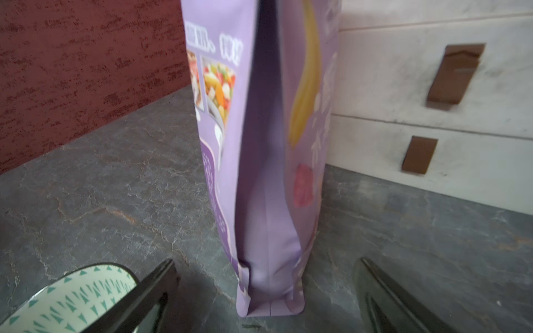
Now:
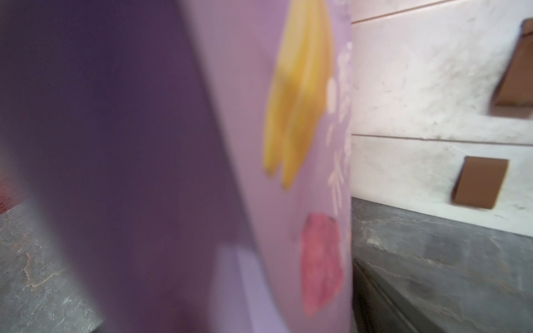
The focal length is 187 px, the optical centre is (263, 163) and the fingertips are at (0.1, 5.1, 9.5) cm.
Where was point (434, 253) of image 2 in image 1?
[384, 204]
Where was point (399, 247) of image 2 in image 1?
[362, 199]
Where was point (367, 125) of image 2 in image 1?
[349, 108]
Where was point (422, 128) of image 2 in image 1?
[385, 113]
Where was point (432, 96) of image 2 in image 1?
[392, 91]
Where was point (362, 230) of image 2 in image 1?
[338, 189]
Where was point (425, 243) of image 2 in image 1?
[380, 198]
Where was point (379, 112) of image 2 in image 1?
[358, 99]
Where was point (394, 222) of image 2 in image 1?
[362, 184]
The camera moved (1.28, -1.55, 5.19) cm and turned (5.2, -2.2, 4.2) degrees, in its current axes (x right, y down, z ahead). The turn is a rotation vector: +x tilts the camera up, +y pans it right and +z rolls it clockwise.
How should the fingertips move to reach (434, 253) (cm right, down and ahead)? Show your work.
Match in image 1: (384, 204)
Lens distortion: small
Corrected for the turn = (384, 204) rotated by (-5.2, 2.2, -4.2) degrees = (401, 214)
Shift in y = 214 - 253 = -39 px
Pixels from centre = 214 - 163 = 51 px
Depth = (focal length * move down - pixels from centre * move ahead) / shift = (187 * (-1.55) - 51 * 5.19) / (-39) = (-289.85 - 264.69) / (-39) = -554.54 / (-39) = 14.2 cm
Right of the camera: about 13.0 cm
Down from the camera: about 6.4 cm
From the fingertips = (right, down, depth) - fingertips = (13.0, 6.4, 14.2) - (0.1, 5.1, 9.5) = (12.9, 1.3, 4.7) cm
Would closing now pinch that exact spot? no
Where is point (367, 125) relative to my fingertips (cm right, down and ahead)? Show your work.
Match in image 1: (349, 108)
Lens distortion: small, but non-square pixels can throw off triangulation
Estimated depth: about 15.0 cm
Right of the camera: about 8.4 cm
Down from the camera: about -2.8 cm
From the fingertips = (right, down, depth) - fingertips = (8.4, -2.8, 15.0) - (0.1, 5.1, 9.5) = (8.3, -7.9, 5.5) cm
Would closing now pinch that exact spot? no
